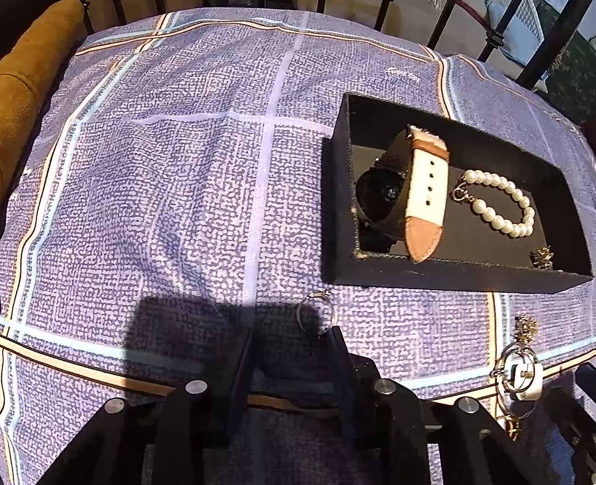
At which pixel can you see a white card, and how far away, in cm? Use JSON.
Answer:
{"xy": [520, 375], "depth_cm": 12.3}

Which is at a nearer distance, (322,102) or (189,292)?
(189,292)

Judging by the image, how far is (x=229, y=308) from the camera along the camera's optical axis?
0.404 ft

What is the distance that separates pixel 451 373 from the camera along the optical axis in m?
0.12

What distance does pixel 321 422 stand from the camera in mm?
107

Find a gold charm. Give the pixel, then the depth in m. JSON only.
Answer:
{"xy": [525, 326], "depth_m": 0.140}

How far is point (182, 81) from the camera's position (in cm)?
17.9

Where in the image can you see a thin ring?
[316, 316]

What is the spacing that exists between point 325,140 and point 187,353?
0.15m

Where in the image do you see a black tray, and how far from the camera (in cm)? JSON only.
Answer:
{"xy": [454, 274], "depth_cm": 11.7}

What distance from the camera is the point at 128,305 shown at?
0.11 m

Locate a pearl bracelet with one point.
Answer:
(497, 203)

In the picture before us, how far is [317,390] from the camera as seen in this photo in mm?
114

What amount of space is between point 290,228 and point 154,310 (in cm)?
7.9

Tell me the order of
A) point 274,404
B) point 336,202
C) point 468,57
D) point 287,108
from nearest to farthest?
point 274,404, point 336,202, point 287,108, point 468,57

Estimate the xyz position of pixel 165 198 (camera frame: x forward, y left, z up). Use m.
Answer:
(0.138, 0.071, 0.024)

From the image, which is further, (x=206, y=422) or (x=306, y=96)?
(x=306, y=96)

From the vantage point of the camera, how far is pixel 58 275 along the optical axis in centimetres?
11.6

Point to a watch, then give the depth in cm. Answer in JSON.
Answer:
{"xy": [421, 192], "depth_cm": 10.0}

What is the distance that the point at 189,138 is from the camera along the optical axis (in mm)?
157

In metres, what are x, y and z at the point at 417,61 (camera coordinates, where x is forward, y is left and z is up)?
(0.231, -0.125, 0.192)

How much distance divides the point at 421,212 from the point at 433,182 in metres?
0.01
